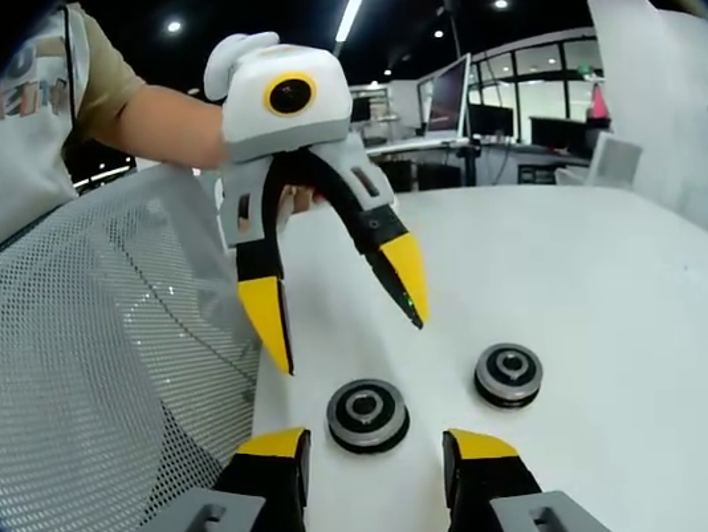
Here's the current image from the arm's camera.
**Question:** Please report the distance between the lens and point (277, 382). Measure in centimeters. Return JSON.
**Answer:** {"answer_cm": 17.9}

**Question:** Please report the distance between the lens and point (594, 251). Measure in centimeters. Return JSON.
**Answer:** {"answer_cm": 27.9}

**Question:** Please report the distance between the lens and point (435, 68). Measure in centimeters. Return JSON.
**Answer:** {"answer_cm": 366.3}

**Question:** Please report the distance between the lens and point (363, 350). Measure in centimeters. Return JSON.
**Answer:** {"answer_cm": 19.7}

